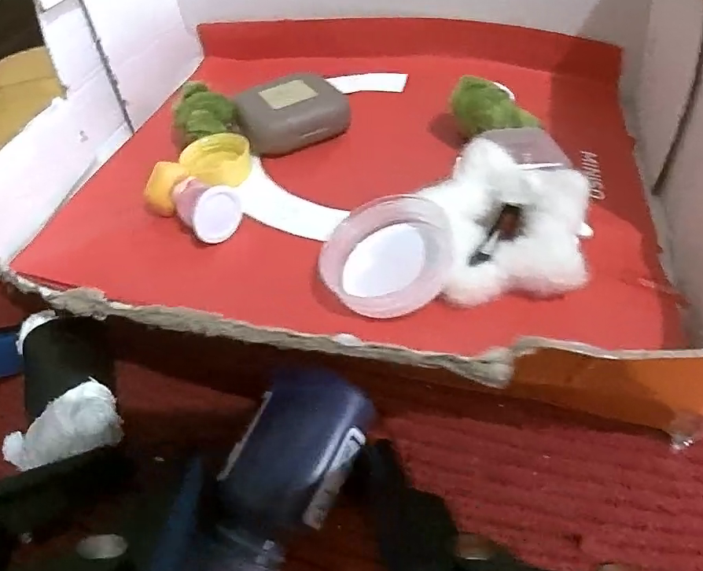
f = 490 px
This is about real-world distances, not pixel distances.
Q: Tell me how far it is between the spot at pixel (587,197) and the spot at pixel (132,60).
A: approx. 234mm
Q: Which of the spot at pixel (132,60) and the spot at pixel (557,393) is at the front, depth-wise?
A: the spot at pixel (557,393)
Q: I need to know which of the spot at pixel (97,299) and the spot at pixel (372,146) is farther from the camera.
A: the spot at pixel (372,146)
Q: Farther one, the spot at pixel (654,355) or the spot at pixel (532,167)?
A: the spot at pixel (532,167)
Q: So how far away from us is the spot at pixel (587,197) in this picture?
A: approx. 145mm
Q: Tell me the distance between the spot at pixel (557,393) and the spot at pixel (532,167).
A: approx. 81mm
